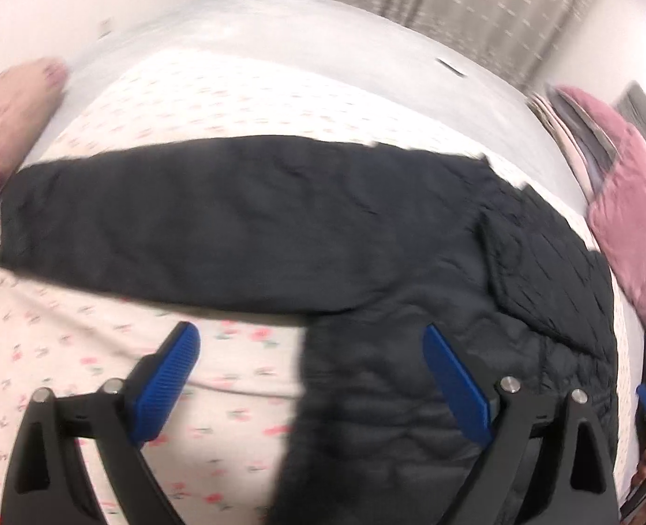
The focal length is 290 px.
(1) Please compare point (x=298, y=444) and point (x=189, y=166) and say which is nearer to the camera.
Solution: point (x=298, y=444)
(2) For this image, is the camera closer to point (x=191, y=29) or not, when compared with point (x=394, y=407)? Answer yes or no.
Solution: no
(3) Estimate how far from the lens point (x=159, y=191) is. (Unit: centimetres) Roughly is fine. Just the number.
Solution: 22
